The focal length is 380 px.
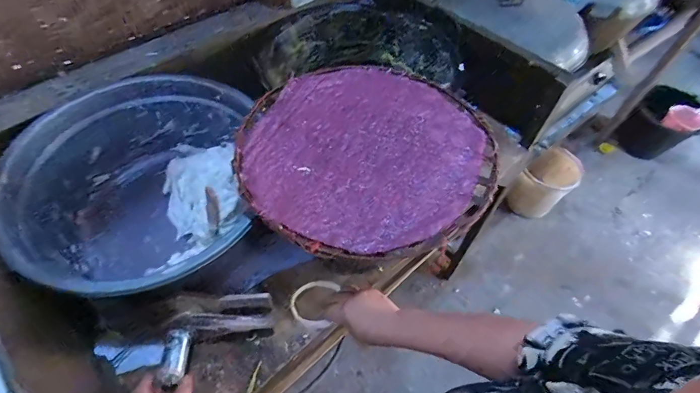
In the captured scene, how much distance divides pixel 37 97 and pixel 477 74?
3.212ft

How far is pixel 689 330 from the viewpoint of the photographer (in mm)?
1385

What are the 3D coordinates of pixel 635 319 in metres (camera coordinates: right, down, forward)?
(1.058, 0.456, 1.413)

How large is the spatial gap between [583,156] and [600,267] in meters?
0.477

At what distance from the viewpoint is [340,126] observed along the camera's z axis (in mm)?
603

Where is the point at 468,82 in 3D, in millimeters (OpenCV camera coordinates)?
(290, -280, 929)

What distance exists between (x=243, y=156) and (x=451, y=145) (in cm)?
31.5

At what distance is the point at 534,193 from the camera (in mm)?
1459

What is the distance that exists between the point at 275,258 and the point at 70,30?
2.068 feet

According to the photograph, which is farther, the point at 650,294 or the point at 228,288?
the point at 650,294

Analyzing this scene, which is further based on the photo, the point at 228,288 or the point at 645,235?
the point at 645,235

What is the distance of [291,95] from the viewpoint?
0.629 metres

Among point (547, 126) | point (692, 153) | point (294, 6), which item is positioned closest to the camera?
point (294, 6)

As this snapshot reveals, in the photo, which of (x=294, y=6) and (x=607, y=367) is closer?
(x=607, y=367)

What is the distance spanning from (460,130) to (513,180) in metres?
0.977

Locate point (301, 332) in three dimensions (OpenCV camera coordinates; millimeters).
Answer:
(-80, 224, 621)

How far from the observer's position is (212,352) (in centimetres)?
59.0

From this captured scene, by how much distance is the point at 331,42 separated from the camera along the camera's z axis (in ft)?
2.969

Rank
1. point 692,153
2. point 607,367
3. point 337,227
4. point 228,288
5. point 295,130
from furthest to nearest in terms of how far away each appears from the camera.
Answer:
point 692,153
point 228,288
point 295,130
point 337,227
point 607,367

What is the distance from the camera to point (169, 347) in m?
0.550

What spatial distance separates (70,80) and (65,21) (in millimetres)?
134

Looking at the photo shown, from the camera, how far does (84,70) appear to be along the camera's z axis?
83.6 cm

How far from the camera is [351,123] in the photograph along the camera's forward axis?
1.985 ft
